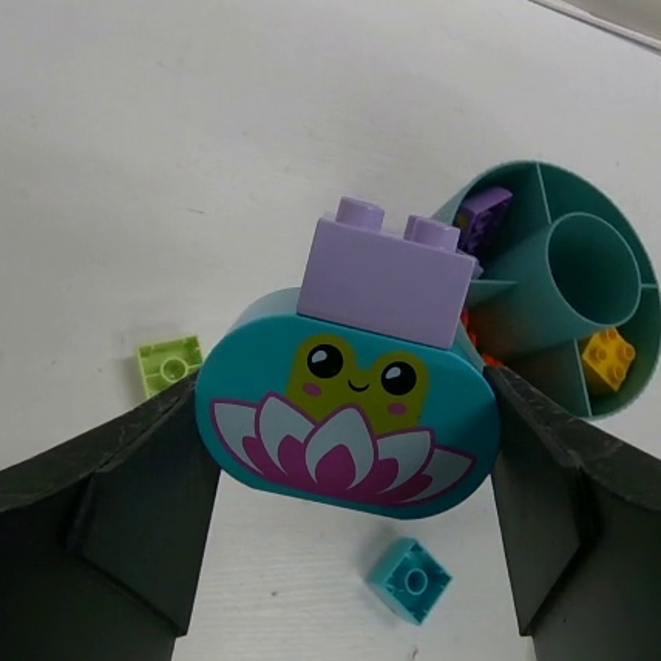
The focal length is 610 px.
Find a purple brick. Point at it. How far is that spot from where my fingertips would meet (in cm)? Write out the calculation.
Where the fingertips would meet: at (352, 379), depth ≈ 14.9 cm
Purple brick: at (380, 281), depth ≈ 11.6 cm
Forward = object depth - fingertip depth = 11.6 - 14.9 = -3.3 cm
Right of the fingertips ≈ 0.7 cm
Down from the fingertips ≈ -2.2 cm
Straight-line distance = sqrt(forward^2 + right^2 + down^2) = sqrt((-3.3)^2 + 0.7^2 + (-2.2)^2) = 4.0 cm
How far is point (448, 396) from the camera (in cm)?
12.1
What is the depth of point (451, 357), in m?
0.12
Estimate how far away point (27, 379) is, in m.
0.29
